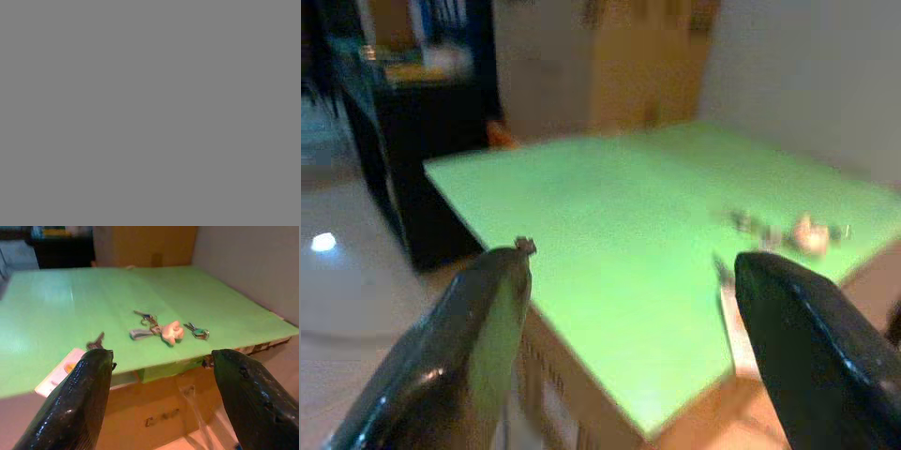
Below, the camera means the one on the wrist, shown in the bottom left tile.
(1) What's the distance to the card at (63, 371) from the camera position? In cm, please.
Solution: 26 cm
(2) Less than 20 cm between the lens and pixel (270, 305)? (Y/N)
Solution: N
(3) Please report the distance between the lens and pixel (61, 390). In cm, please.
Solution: 6 cm
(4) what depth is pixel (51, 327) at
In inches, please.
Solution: 13 in
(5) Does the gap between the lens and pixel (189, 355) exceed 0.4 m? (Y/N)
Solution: N
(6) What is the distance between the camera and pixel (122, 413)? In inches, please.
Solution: 17 in
